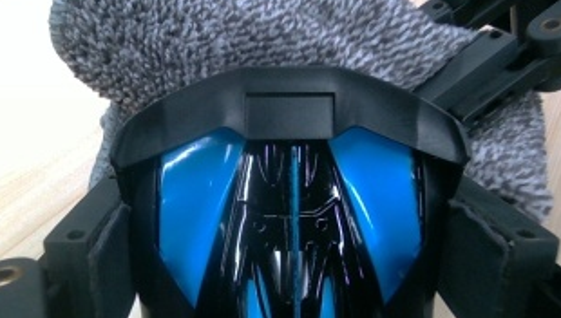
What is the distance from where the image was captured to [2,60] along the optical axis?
28.3 centimetres

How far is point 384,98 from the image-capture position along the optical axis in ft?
0.245

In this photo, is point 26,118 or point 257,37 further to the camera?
point 26,118

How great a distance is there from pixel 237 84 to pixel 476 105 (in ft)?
0.236

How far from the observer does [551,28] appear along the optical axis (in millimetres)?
106

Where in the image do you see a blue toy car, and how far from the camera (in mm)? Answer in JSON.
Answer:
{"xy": [285, 219], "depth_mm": 73}

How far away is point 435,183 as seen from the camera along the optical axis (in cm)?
7.8

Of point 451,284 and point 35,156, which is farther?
point 35,156

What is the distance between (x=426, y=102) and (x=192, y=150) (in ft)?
0.148

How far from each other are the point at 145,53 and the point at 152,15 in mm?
10

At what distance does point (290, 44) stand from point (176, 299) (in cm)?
7.0

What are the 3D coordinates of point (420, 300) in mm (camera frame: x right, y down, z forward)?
(27, 27, 78)

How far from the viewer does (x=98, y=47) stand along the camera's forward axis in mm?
106

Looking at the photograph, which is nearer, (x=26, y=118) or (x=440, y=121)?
(x=440, y=121)

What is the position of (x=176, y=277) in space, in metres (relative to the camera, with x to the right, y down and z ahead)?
(-0.020, 0.022, 0.072)

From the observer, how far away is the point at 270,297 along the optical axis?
0.072 meters

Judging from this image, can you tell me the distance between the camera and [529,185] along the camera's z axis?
11.0 cm

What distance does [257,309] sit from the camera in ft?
0.237
